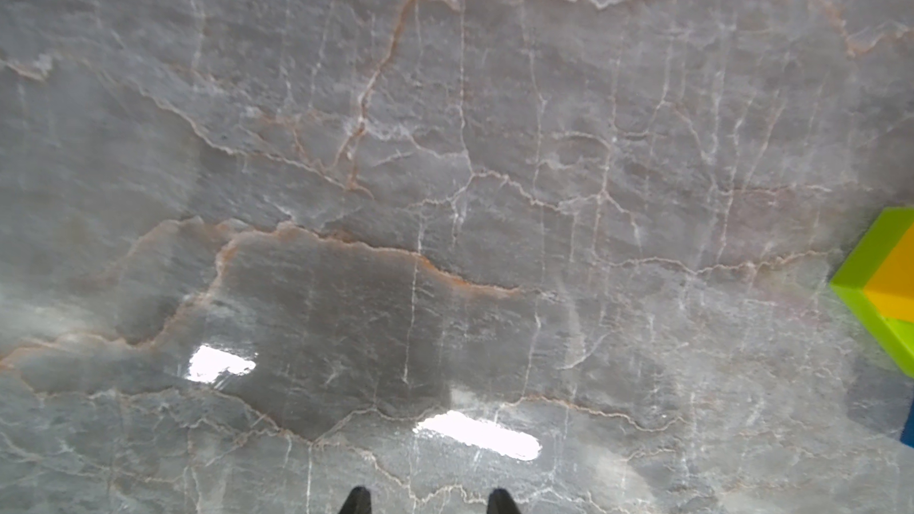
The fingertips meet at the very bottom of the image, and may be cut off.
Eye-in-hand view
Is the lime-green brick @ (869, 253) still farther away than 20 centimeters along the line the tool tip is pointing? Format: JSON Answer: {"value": false}
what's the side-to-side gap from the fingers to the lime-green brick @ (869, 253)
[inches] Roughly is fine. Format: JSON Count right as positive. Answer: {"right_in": 6}
